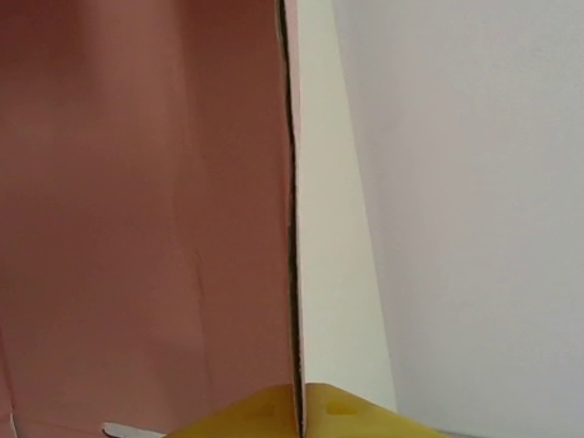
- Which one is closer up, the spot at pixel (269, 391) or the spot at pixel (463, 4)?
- the spot at pixel (269, 391)
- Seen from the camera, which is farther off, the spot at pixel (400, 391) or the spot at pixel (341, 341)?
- the spot at pixel (400, 391)
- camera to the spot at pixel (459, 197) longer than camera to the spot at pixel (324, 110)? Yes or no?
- yes
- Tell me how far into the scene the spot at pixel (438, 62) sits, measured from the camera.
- roughly 17 in
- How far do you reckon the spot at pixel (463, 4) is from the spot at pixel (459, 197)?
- roughly 7 in
